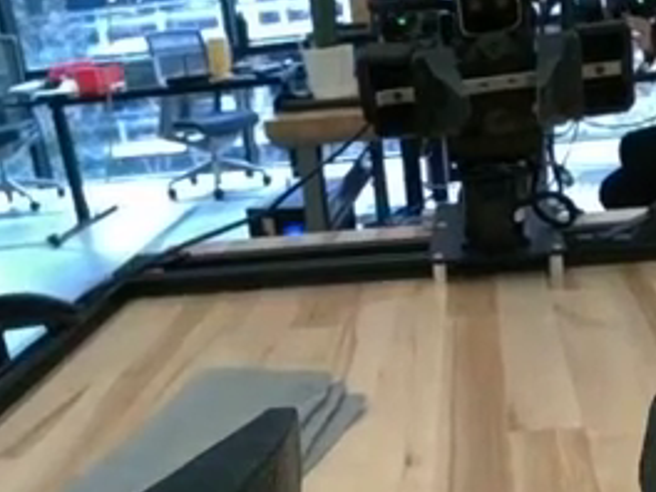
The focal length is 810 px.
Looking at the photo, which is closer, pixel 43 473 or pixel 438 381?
pixel 43 473

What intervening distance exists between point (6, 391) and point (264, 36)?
3.877m

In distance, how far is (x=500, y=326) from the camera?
632mm

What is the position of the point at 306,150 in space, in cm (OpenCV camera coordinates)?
(-5.0, -24.3, 210.7)

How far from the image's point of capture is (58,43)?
14.572ft

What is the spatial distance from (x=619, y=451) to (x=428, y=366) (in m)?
0.169

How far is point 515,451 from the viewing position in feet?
1.490

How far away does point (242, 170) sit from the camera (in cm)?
445.1

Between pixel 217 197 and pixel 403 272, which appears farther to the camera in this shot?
pixel 217 197

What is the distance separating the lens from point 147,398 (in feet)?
1.933

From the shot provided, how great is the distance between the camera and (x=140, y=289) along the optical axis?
0.820 m

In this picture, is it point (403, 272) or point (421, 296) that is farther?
point (403, 272)

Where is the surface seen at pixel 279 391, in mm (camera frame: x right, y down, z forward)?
(-31, 97, 535)

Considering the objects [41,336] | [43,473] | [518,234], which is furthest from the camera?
[518,234]

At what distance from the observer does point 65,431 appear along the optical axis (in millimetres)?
554

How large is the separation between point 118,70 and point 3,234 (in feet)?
3.426

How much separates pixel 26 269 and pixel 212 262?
314.5 centimetres

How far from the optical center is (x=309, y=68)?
2.355m

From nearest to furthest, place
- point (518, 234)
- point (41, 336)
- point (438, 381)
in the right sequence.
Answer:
1. point (438, 381)
2. point (41, 336)
3. point (518, 234)

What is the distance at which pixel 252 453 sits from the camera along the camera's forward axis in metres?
0.088

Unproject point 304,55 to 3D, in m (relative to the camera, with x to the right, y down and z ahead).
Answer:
(-0.063, -0.546, 2.379)

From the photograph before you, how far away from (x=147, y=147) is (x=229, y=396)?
409.6cm

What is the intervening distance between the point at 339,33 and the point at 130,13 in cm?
228.7
